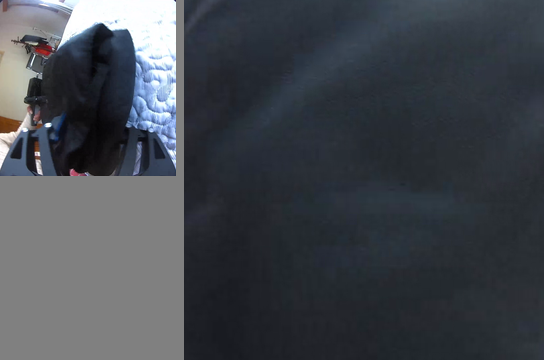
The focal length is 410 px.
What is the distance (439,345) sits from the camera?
0.170 feet

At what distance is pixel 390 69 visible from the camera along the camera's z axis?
5.8 centimetres

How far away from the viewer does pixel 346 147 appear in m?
0.057

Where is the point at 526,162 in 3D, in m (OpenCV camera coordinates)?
(0.024, -0.003, 0.057)

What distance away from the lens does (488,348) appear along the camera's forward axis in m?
0.053

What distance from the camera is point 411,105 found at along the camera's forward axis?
56 mm

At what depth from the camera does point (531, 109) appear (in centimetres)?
5.8

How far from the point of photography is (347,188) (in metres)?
0.056

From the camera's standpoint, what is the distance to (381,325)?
0.171ft

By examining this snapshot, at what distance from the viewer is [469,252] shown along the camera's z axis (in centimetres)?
5.4
